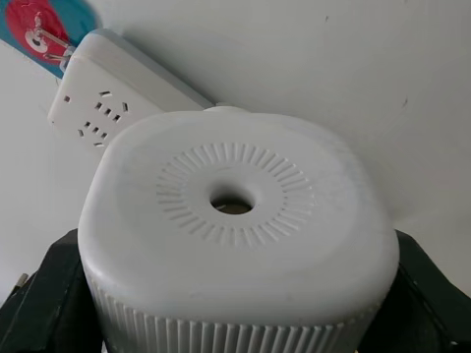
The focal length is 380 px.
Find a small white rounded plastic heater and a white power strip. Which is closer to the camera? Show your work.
Small white rounded plastic heater: at (239, 243), depth ~ 6.6 cm
White power strip: at (112, 88), depth ~ 21.0 cm
Depths: 6.6 < 21.0
Closer: small white rounded plastic heater
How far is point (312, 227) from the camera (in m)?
0.067
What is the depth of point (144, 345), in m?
0.065
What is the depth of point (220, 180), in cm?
7.8
